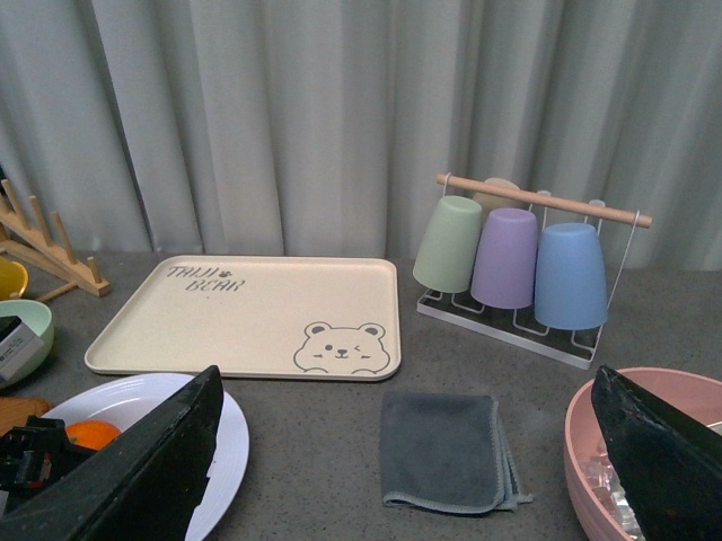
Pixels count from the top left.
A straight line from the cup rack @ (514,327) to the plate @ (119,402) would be 0.477 metres long.
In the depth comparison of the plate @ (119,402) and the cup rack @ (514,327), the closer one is the plate.
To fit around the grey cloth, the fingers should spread 0.123 metres.
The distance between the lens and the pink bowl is 0.389 metres.
